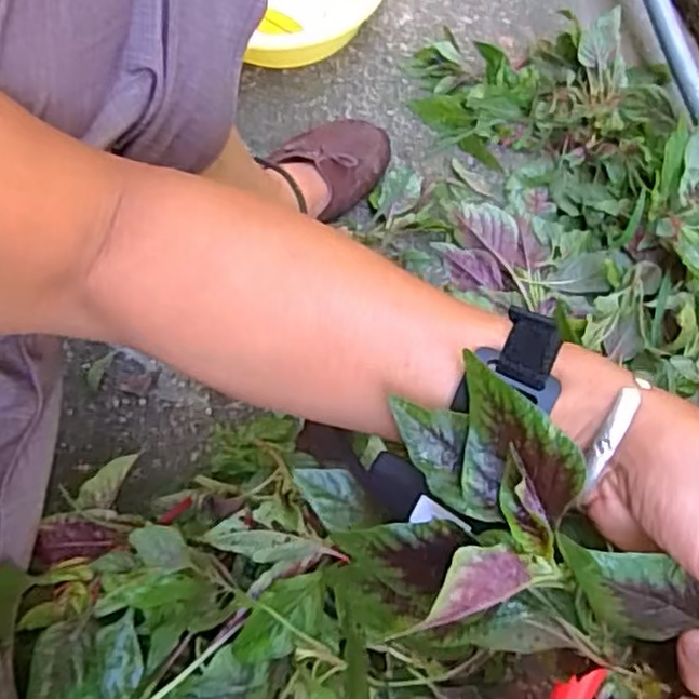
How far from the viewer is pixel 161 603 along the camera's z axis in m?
0.487

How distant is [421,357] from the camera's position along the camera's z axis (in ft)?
0.935

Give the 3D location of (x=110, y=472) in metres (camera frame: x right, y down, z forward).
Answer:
(-0.152, 0.080, 0.540)

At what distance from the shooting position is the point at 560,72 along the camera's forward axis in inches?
29.75

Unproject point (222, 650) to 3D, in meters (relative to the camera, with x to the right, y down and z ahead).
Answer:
(-0.068, 0.173, 0.464)

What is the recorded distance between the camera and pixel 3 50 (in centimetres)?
29.4

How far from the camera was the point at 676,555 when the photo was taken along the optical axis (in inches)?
9.88

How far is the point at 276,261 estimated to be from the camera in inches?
11.59

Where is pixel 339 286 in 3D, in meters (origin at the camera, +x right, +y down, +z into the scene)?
(-0.001, -0.025, 0.294)

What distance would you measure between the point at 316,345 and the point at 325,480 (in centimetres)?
8.3

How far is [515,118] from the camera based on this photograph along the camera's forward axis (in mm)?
732

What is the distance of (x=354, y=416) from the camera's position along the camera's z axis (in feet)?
1.015

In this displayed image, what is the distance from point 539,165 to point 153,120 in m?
0.452

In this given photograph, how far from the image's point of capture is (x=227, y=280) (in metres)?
0.294

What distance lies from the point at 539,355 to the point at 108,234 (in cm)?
16.8

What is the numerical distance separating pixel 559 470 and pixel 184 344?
0.150 m

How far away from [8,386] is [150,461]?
0.289 metres
